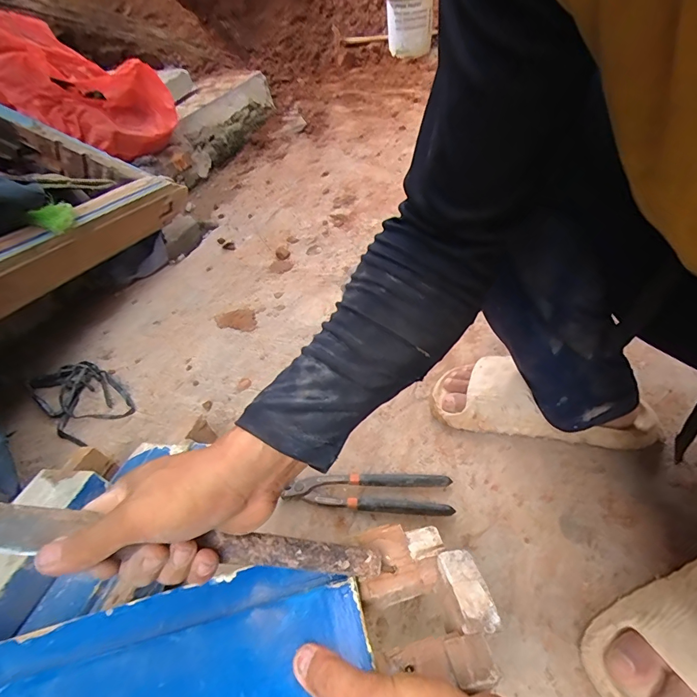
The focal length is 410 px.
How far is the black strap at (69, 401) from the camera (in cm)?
71.3
